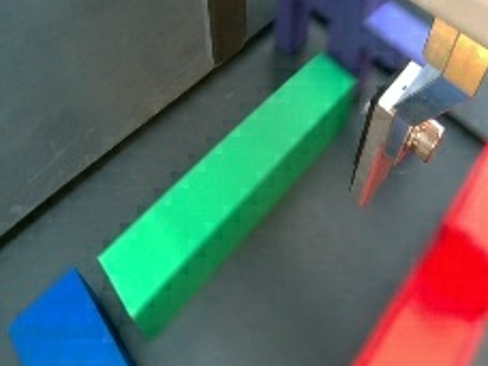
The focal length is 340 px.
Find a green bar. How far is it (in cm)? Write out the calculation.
Location: (178, 245)
Edge pixels: (122, 301), (347, 76)
Size in pixels = √((347 - 122)² + (301 - 76)²) = 318 px
Physical size ≈ 19.8 cm
Depth = focal length · physical size / size in pixels = 340 · 19.8 / 318 = 21.2 cm
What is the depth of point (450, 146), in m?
0.283
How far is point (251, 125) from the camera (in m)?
0.239
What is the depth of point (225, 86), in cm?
30.9
